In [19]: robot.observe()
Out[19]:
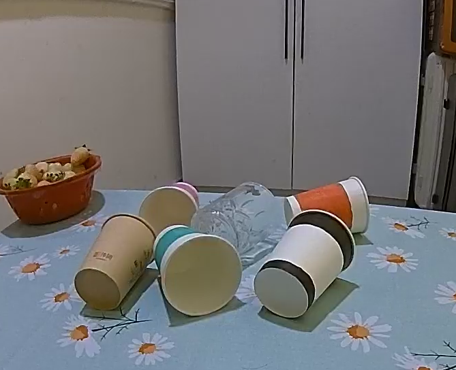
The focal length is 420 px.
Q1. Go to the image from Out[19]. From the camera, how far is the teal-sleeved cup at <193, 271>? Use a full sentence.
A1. Relative to the camera, the teal-sleeved cup at <193, 271> sits at a depth of 36.2cm.

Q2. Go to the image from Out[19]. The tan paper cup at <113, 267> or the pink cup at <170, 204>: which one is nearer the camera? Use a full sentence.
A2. The nearer to the camera, of the tan paper cup at <113, 267> and the pink cup at <170, 204>, is the tan paper cup.

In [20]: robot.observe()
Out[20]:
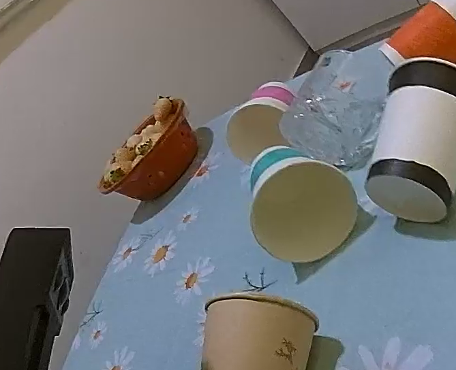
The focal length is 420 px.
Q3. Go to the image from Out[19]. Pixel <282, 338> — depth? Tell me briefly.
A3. The z-distance from the camera to pixel <282, 338> is 33.2cm.

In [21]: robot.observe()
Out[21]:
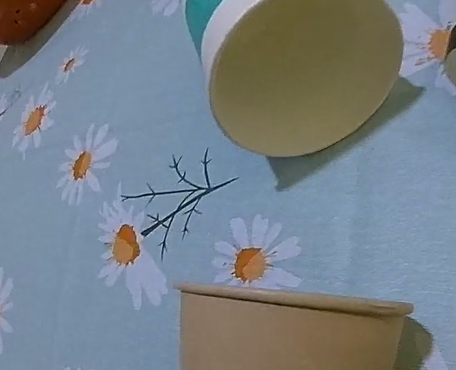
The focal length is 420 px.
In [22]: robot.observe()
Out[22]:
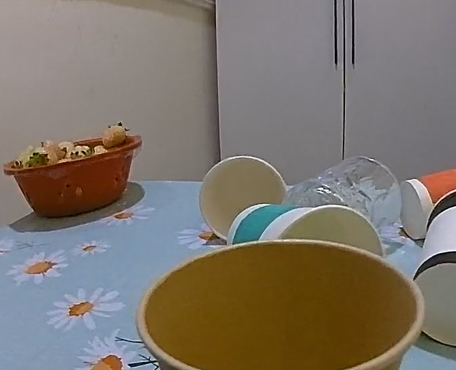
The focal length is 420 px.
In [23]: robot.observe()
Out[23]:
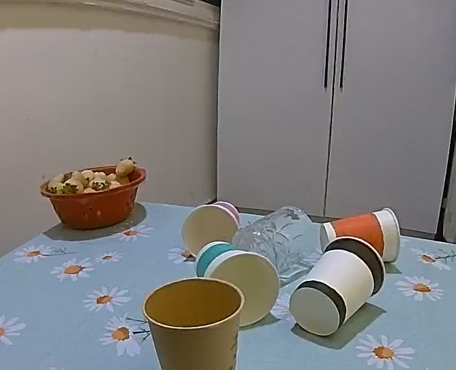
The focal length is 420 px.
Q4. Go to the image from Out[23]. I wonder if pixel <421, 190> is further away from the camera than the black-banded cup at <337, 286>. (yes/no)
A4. Yes

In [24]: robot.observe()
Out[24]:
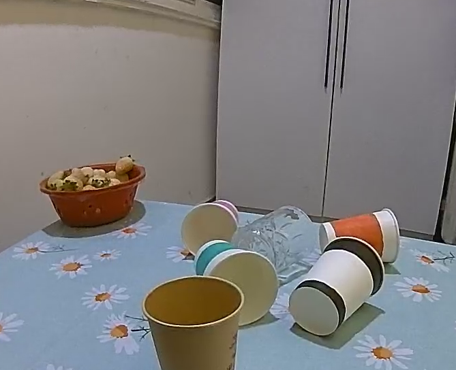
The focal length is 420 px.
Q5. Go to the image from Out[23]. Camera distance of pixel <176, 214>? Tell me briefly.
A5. Pixel <176, 214> sits 72.7cm from the camera.

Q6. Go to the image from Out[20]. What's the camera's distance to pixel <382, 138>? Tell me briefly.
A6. Pixel <382, 138> lies at roughly 24.9cm from the camera.

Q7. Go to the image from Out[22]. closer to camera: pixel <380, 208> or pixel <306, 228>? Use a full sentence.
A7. Weighing pixel <380, 208> against pixel <306, 228> for camera distance, the nearer is pixel <306, 228>.

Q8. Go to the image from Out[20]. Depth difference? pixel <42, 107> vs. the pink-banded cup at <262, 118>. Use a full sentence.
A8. Subtracting the depth of the pink-banded cup at <262, 118> from that of pixel <42, 107> gives 48.7cm.

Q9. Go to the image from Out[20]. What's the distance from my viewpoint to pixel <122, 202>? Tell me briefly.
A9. The range from the camera to pixel <122, 202> is 98.1cm.

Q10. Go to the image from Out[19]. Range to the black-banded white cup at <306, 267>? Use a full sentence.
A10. Looking through the camera, the black-banded white cup at <306, 267> is about 34.7cm away.

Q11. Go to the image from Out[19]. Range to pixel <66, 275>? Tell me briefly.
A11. The camera's distance to pixel <66, 275> comes out to 46.2cm.

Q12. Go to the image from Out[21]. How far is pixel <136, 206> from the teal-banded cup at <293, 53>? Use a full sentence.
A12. A string stretched from pixel <136, 206> to the teal-banded cup at <293, 53> would measure 12.2cm.

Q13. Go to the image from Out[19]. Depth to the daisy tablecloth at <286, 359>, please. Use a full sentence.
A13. The z-distance from the camera to the daisy tablecloth at <286, 359> is 30.6cm.

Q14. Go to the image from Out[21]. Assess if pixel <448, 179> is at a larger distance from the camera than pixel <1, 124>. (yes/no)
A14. No

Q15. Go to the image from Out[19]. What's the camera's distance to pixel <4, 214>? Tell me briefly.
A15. The depth of pixel <4, 214> is 95.4cm.

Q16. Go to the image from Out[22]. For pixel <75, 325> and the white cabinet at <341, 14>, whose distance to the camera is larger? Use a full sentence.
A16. Between the white cabinet at <341, 14> and pixel <75, 325>, the one that lies farther from the camera is the white cabinet at <341, 14>.

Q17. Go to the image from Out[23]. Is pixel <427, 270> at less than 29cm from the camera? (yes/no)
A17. No

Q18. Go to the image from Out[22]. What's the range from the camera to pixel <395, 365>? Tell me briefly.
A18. Pixel <395, 365> has a depth from the camera of 7.5cm.

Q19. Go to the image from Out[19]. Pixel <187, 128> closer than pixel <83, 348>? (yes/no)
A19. No

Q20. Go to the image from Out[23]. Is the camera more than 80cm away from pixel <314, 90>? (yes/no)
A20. Yes

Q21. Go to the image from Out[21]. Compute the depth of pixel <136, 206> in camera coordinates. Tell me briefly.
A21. Measured from the camera, pixel <136, 206> is 21.9cm away.

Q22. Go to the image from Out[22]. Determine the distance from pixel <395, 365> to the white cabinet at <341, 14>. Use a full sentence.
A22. distance from pixel <395, 365> to the white cabinet at <341, 14> is roughly 161.0cm

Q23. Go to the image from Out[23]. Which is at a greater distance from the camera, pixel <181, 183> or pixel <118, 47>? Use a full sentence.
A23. Given pixel <181, 183> and pixel <118, 47>, the farther one from the lens is pixel <181, 183>.

